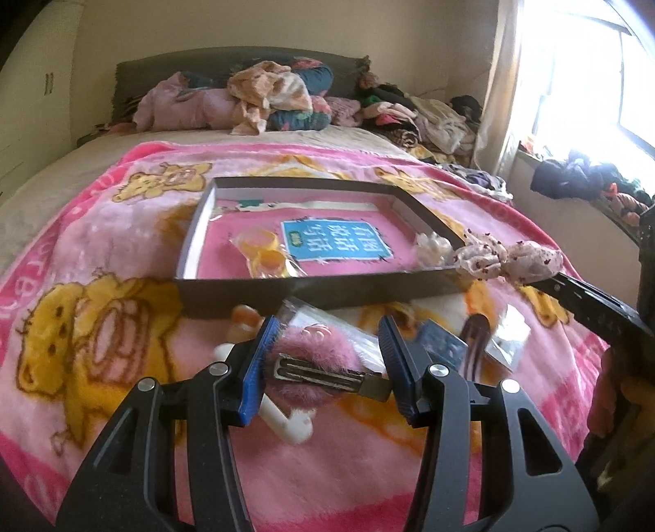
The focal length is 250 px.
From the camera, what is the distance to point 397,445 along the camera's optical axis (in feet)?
0.421

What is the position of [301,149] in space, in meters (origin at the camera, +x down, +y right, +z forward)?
(-0.330, -0.075, 0.665)

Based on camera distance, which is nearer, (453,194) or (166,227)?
(166,227)

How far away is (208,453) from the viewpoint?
4.2 centimetres

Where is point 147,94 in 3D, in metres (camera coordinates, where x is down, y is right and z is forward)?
(-1.191, -1.265, 1.120)

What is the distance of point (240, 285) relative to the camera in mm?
173

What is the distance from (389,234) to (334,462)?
0.285 meters

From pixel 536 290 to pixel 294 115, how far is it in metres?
1.175

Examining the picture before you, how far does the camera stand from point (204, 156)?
0.509 metres

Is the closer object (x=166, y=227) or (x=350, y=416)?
(x=350, y=416)

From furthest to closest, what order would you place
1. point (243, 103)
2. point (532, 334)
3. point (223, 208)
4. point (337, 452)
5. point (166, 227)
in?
point (243, 103) → point (223, 208) → point (166, 227) → point (532, 334) → point (337, 452)

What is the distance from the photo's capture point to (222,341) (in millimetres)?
171

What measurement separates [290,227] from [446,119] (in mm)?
1767

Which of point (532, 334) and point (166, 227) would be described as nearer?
point (532, 334)

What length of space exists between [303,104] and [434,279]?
1128 millimetres

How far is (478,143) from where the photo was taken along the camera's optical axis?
4.854ft

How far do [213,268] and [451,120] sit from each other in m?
1.927

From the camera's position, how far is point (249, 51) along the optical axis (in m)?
1.388

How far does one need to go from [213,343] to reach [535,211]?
6.296ft

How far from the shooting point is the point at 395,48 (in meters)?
1.639

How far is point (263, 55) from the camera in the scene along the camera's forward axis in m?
1.431

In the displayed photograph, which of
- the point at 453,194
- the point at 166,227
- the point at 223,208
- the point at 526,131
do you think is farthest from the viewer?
the point at 526,131

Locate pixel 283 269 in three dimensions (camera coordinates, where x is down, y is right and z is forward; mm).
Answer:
(3, -40, 231)
